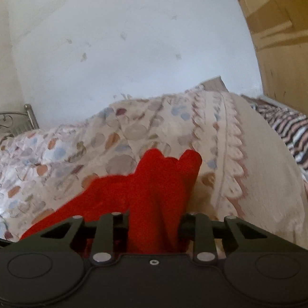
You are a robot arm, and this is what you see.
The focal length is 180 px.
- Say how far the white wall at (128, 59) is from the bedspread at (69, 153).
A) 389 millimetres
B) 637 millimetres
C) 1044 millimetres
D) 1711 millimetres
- C)
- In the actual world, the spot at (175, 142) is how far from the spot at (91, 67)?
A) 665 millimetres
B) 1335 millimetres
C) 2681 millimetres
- B)
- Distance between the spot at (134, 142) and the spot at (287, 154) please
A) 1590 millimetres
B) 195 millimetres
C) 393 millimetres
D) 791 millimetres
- C)
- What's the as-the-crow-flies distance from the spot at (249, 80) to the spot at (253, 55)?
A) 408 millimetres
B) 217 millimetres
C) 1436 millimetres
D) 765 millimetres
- B)
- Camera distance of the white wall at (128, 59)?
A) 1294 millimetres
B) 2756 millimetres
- A)
